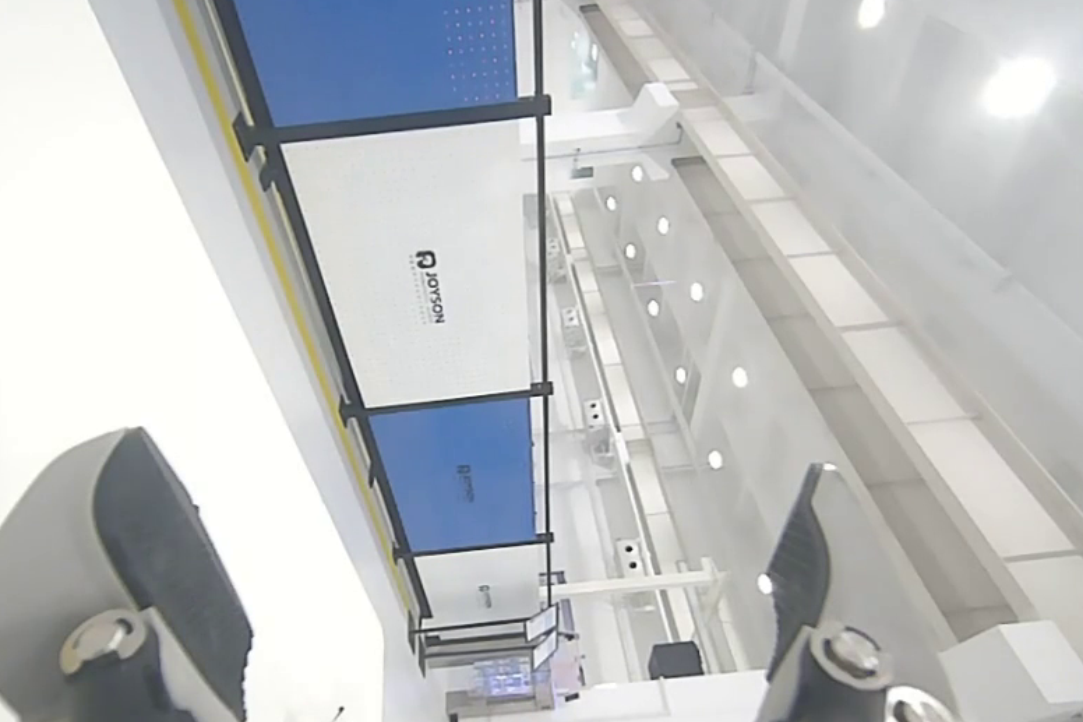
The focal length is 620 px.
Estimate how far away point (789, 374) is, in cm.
460.6
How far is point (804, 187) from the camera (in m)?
4.579
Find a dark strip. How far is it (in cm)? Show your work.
Pixel: (519, 108)
Opposite edges: (253, 139), (549, 104)
Size in pixels = √((549 - 253)² + (139 - 104)²) = 298 px
Real size ≈ 85.1 cm
Depth = focal length · real size / size in pixels = 620 · 85.1 / 298 = 177.1 cm
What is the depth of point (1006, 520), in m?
3.123
